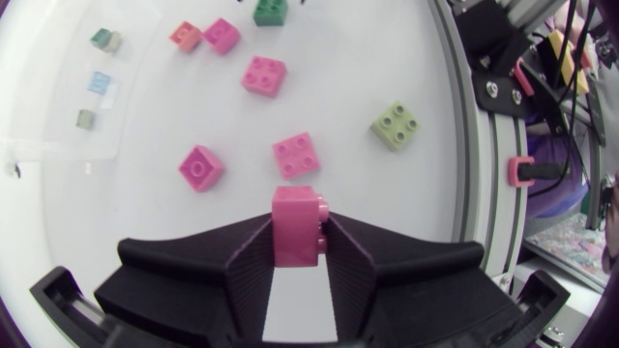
In camera coordinates, pixel (x=482, y=216) has a depth of 13.3 centimeters.
The camera is separated from pixel (x=424, y=128) by 18.3 centimeters.
The camera depth at pixel (x=296, y=292) is 18.3 centimeters.
The straight-line distance between pixel (x=324, y=24) and pixel (x=132, y=192) is 30.2 centimeters.
Taking depth into account, pixel (x=377, y=24) and pixel (x=296, y=292) are 29.0 centimeters apart.
